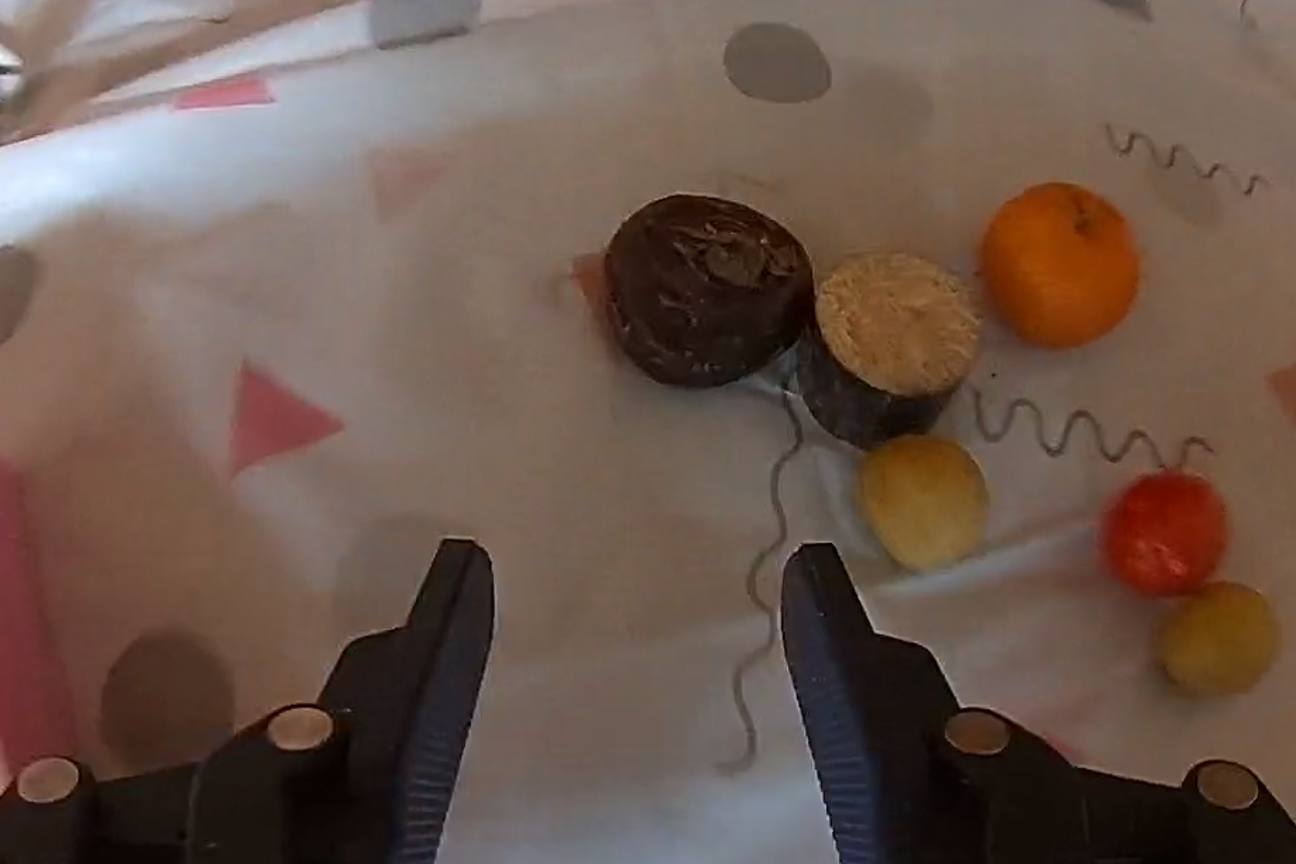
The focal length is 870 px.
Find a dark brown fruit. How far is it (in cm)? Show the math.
Position in the image: (707, 286)
Edges: (604, 291), (811, 291)
Size in pixels = 811 - 604 = 207 px
Actual size ≈ 4.3 cm
Depth = focal length × actual size / size in pixels = 870 × 4.3 / 207 = 18.1 cm
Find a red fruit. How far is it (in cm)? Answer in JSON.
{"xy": [1169, 522], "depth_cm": 15.0}
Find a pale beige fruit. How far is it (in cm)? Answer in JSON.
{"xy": [918, 484], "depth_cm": 15.5}
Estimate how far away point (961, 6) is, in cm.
24.2
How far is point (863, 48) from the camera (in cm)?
23.8
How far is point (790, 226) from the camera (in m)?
0.209
